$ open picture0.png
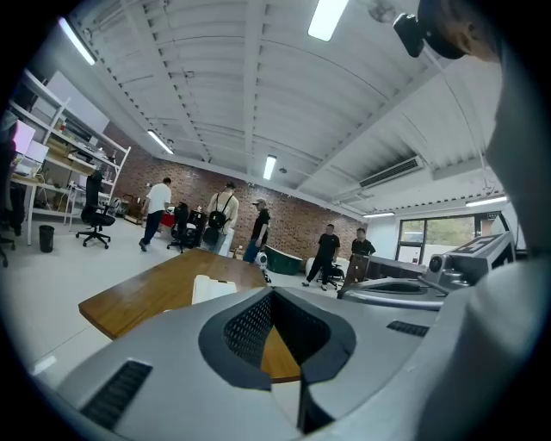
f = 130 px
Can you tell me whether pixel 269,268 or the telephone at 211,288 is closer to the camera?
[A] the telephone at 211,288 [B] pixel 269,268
A
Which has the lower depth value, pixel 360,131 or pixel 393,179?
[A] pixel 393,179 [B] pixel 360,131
B
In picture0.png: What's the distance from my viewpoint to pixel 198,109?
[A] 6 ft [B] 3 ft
A
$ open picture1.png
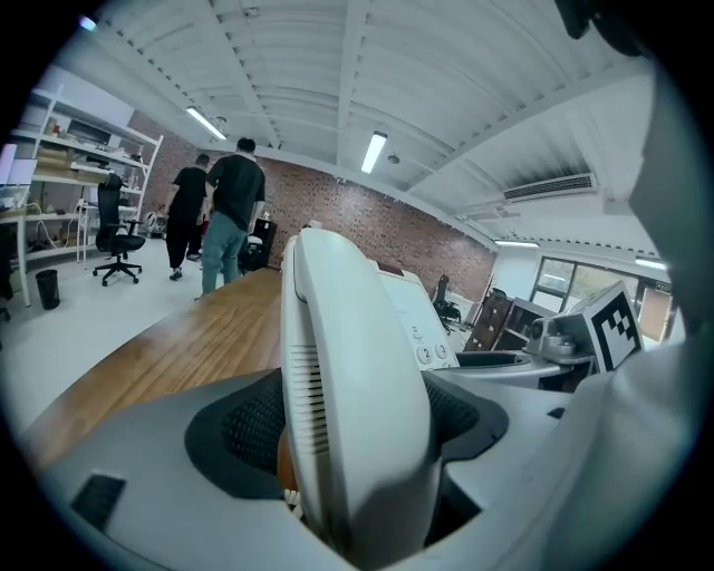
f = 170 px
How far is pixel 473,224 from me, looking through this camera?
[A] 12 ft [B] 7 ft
A
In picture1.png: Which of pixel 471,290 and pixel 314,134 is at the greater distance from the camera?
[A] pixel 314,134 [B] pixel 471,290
B
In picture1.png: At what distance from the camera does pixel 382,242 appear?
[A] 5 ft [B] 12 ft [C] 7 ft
B
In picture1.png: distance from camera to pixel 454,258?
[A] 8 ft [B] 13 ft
B
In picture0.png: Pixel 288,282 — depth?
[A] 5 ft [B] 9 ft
B
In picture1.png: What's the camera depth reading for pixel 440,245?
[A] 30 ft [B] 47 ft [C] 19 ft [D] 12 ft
D
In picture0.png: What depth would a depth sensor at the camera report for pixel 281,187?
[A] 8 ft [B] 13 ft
B
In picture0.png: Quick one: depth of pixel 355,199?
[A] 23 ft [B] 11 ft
B
